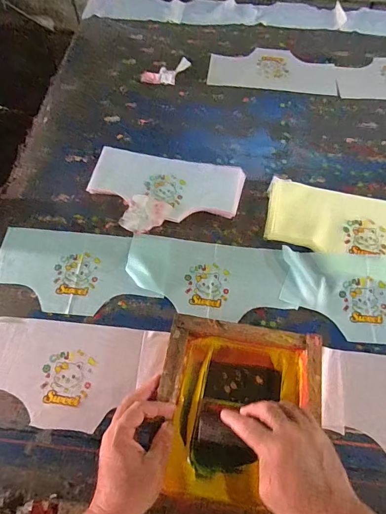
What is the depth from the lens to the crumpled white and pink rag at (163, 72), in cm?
85.8
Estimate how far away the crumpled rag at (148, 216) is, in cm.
65.8
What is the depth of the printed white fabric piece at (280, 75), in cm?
88.1
